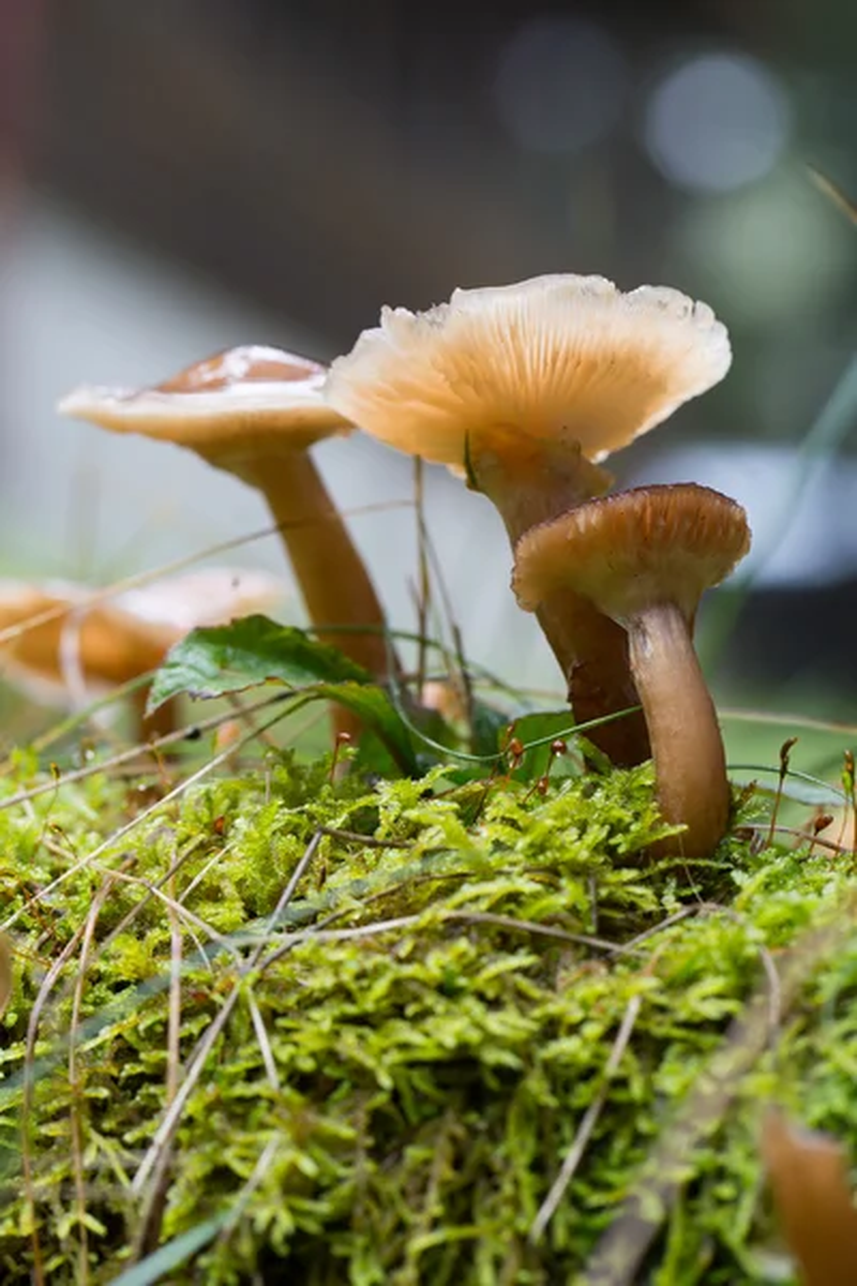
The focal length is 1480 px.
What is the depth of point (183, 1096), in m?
0.181
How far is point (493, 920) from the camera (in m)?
0.188
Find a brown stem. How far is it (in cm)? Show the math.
Position in the image: (566, 611)
Edges: (523, 453), (630, 766)
Apparent size = sqrt((630 - 523)**2 + (766 - 453)**2) = 331 px
True size ~ 5.3 cm
Depth = focal length * true size / apparent size = 1480 * 5.3 / 331 = 23.7 cm
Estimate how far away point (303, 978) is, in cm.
18.8
